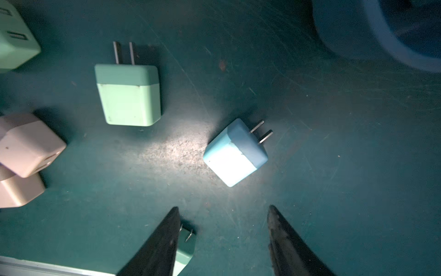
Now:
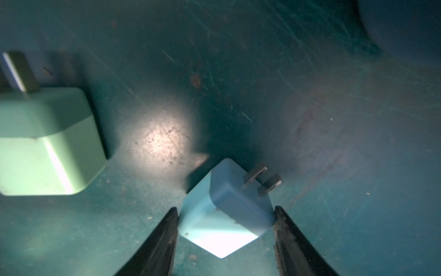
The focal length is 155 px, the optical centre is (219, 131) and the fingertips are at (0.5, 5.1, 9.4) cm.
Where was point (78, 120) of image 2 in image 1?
[155, 83]
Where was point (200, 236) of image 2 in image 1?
[218, 163]
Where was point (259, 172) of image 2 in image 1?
[259, 125]
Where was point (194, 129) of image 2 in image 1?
[218, 97]
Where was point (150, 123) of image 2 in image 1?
[192, 92]
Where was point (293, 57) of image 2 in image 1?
[280, 54]
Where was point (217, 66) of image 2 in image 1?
[235, 57]
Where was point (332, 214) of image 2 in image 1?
[313, 173]
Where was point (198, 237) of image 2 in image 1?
[216, 165]
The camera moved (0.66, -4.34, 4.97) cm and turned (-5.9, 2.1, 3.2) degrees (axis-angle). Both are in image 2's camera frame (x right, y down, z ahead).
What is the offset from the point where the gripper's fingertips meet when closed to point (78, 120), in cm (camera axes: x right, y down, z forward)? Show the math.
In image 1: (155, 83)
Lens distortion: small
Corrected for the turn = (155, 83) rotated by (5.9, -2.1, -3.2) degrees = (142, 68)
Parallax in x = 142 - 78 = 64 px
Pixels from centre = 142 - 219 = -77 px
Depth = (focal length * move right - pixels from centre * move ahead) / parallax = (155 * 0.66 - (-77) * 4.97) / 64 = (102.3 - (-382.69)) / 64 = 484.99 / 64 = 7.6 cm
Right of the camera = (x - centre x) * depth / focal length = (78 - 219) * 7.6 / 155 = -6.9 cm
Down from the camera = (y - centre y) * depth / focal length = (120 - 131) * 7.6 / 155 = -0.5 cm
Offset = (right, down, depth) - fingertips = (-6.9, -0.5, 7.6) - (0.5, 5.1, 9.4) = (-7.4, -5.6, -1.8) cm
If I closed now, would that point be between the fingertips? no
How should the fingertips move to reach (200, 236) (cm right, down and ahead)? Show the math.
In image 1: (218, 163)
Lens distortion: small
Corrected for the turn = (218, 163) rotated by (5.9, -2.1, -3.2) degrees = (214, 147)
Parallax in y = 147 - 236 = -89 px
Pixels from centre = 147 - 131 = 16 px
Depth = (focal length * move down - pixels from centre * move ahead) / parallax = (155 * (-4.34) - 16 * 4.97) / (-89) = (-672.7 - 79.52) / (-89) = -752.22 / (-89) = 8.5 cm
Right of the camera ~ -1.0 cm
Down from the camera ~ 5.3 cm
Offset = (right, down, depth) - fingertips = (-1.0, 5.3, 8.5) - (0.5, 5.1, 9.4) = (-1.5, 0.2, -0.9) cm
If I closed now, would that point be between the fingertips? yes
